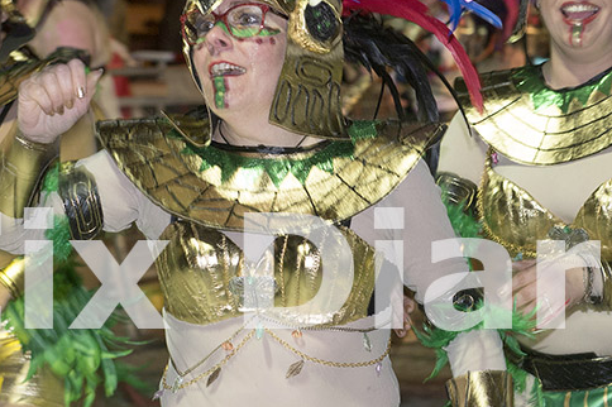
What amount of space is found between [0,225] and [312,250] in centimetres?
67

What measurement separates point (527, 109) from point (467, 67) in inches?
13.4

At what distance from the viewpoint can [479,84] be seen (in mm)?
3846

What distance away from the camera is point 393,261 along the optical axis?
10.2 ft

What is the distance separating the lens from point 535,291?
10.0ft

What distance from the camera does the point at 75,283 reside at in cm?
440

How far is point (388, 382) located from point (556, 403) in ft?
2.33

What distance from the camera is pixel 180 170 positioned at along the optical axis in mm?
3027

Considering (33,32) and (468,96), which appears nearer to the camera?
(468,96)

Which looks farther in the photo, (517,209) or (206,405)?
(517,209)

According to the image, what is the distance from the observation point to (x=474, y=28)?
902cm

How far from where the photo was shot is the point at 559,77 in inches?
150

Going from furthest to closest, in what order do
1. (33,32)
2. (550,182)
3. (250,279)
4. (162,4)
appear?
(162,4) → (33,32) → (550,182) → (250,279)

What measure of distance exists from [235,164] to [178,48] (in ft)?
23.9

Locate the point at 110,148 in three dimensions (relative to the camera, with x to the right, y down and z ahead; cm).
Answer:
(-40, -11, 304)

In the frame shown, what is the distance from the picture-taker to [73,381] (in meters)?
4.15

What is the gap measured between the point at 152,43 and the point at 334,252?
12297 millimetres

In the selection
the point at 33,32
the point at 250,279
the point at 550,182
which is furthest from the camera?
the point at 33,32

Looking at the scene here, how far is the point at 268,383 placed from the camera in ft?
9.73

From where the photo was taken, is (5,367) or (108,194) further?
(5,367)

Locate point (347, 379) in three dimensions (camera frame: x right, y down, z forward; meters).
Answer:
(0.08, 0.35, 3.00)

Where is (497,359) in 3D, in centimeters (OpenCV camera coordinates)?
(39, 32, 306)

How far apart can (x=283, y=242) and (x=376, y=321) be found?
0.26 metres
